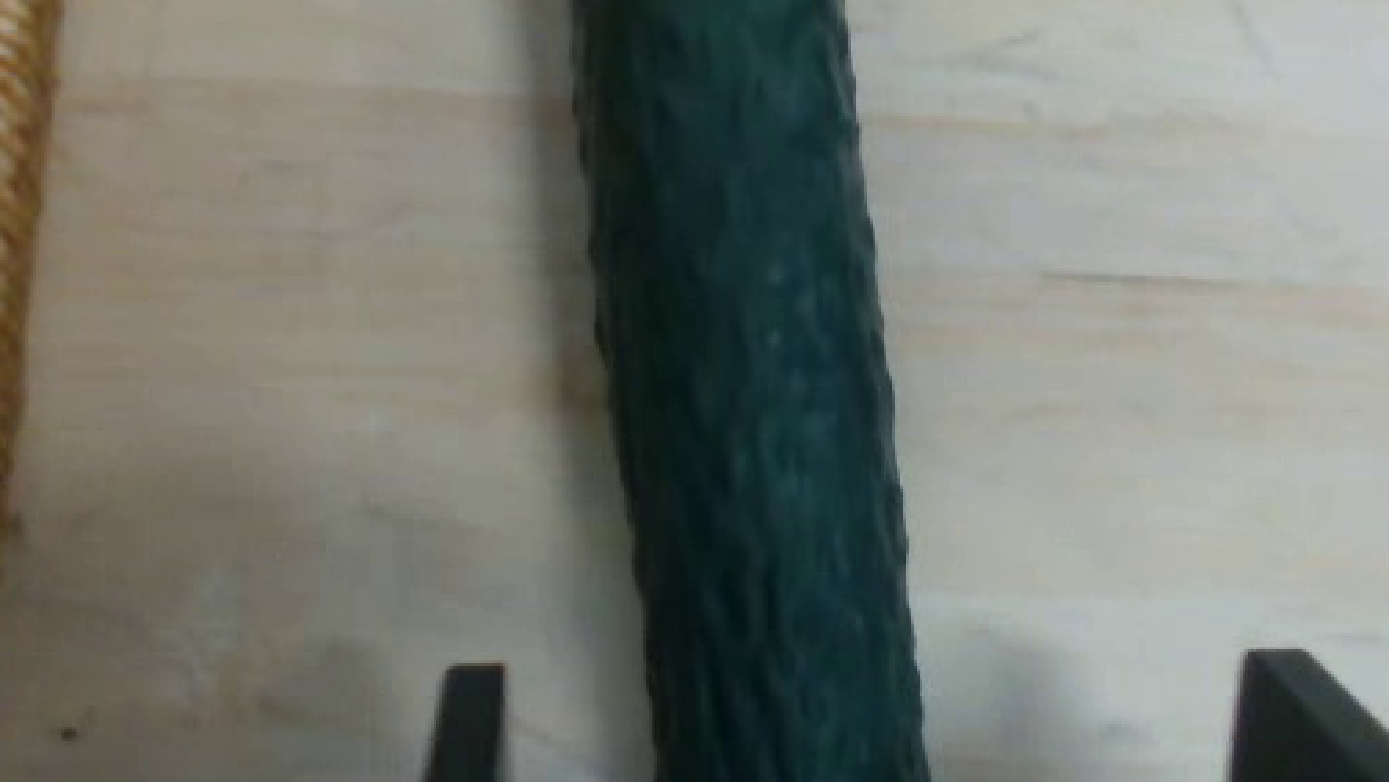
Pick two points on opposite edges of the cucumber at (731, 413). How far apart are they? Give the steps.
Physical size ~ 3.6 cm
Endpoints: (613, 427), (890, 395)
Size in the image = sqrt((890 - 613)**2 + (427 - 395)**2) = 279 px
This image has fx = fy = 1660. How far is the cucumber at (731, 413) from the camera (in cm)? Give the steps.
Distance from the camera = focal length * physical size / size in the image = 1660 * 3.6 / 279 = 21.4 cm
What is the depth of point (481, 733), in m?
0.16
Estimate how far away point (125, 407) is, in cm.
23.8
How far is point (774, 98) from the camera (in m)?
0.21
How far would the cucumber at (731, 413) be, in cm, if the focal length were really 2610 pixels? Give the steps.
Distance from the camera = focal length * physical size / size in the image = 2610 * 3.6 / 279 = 33.7 cm
